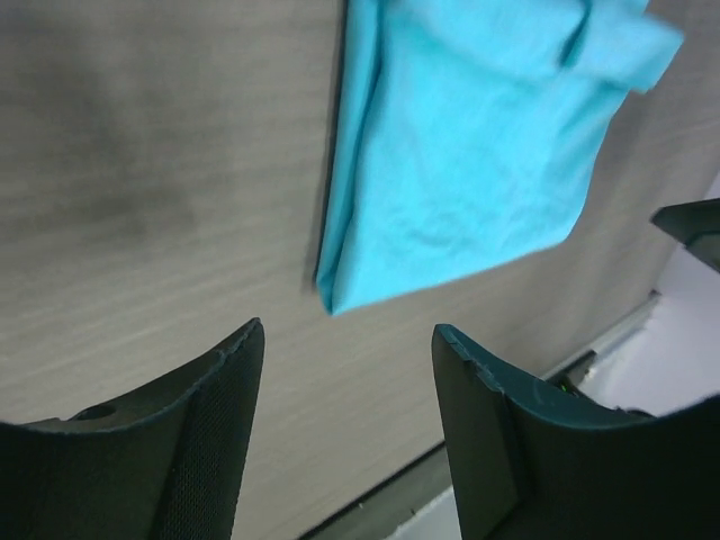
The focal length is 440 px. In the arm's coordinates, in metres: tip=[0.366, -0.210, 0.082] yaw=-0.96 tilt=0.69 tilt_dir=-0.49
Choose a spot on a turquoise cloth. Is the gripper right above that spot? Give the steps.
Turquoise cloth: at (478, 104)
Spot straight below the gripper: (262, 246)
Gap right in the picture ~ 0.113 m
Gap up in the picture ~ 0.049 m
Picture right, in the arm's axes = (cos(yaw), sin(yaw)) = (cos(-0.96), sin(-0.96)) = (0.574, -0.819)
Picture up, in the arm's axes = (-sin(yaw), cos(yaw)) = (0.819, 0.574)
Move = gap right * picture right + gap up * picture up = 0.113 * (0.574, -0.819) + 0.049 * (0.819, 0.574) = (0.105, -0.064) m
Target = tip + move = (0.366, -0.210) + (0.105, -0.064) = (0.471, -0.274) m
Length of the move = sqrt(0.105**2 + (-0.064)**2) = 0.123 m
Lined up (within 0.02 m)? 0.123 >= 0.02, so no
